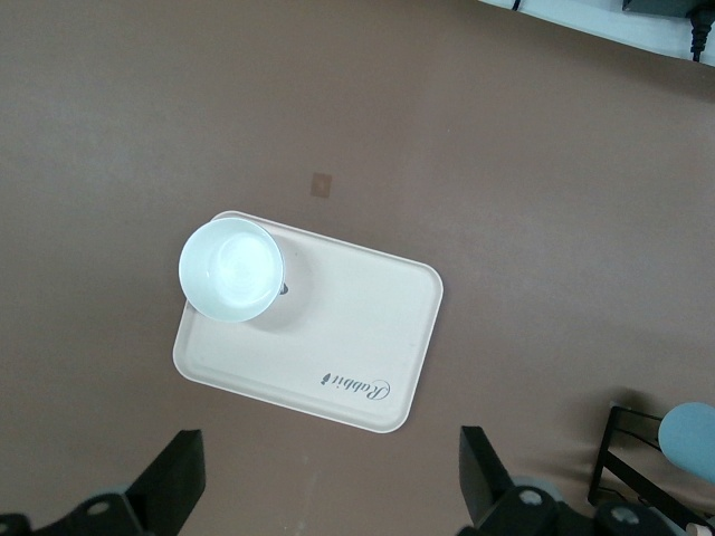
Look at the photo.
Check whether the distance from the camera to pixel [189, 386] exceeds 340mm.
yes
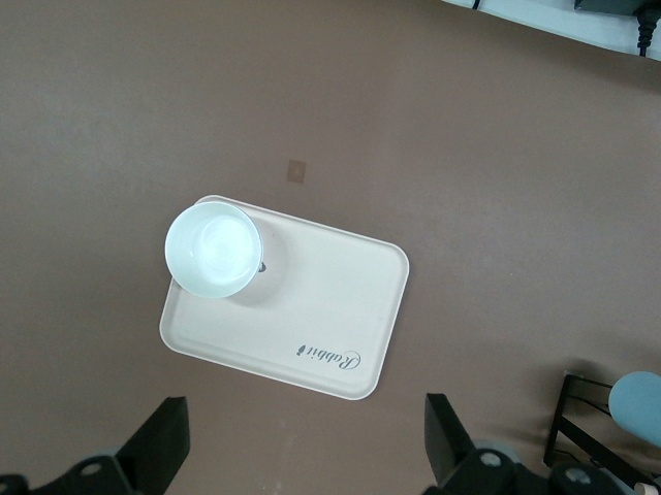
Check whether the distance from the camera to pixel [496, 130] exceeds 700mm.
no
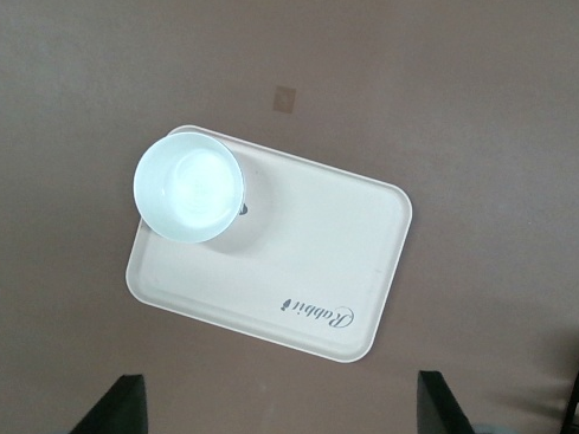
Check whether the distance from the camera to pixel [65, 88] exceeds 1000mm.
no
